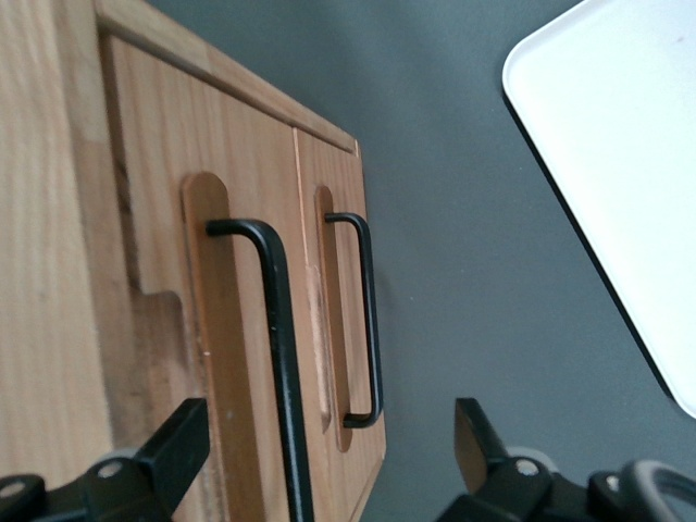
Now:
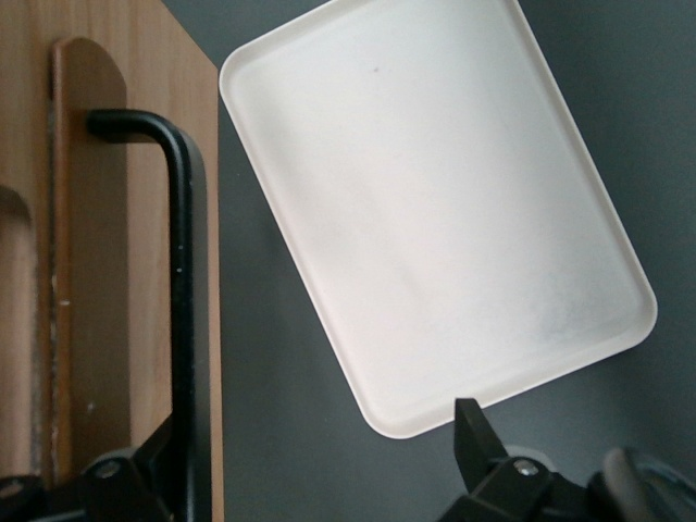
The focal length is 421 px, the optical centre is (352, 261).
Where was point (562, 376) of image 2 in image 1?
out of view
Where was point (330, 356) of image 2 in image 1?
[626, 341]
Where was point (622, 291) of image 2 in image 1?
out of view
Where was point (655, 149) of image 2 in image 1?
out of view
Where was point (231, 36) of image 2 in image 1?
[508, 28]
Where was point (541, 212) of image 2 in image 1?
out of view
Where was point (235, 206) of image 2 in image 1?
[520, 199]
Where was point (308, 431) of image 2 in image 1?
[602, 413]
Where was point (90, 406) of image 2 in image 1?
moved
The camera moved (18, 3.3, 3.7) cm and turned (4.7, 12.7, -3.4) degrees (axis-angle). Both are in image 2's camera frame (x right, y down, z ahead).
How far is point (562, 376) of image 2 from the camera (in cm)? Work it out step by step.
In image 1: out of view, so can't triangulate
Depth: about 37.3 cm
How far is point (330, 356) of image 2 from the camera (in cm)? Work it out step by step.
In image 1: (626, 341)
Lens distortion: small
With the camera's turn undone = (626, 341) rotated by (-4.7, -12.7, 3.4) degrees = (506, 379)
Disparity in x = 506 - 330 = 176 px
Pixels from centre = 506 - 352 = 154 px
Depth = (focal length * move right - pixels from centre * move ahead) / disparity = (421 * 18 - 154 * 3.7) / 176 = (7578 - 569.8) / 176 = 7008.2 / 176 = 39.8 cm
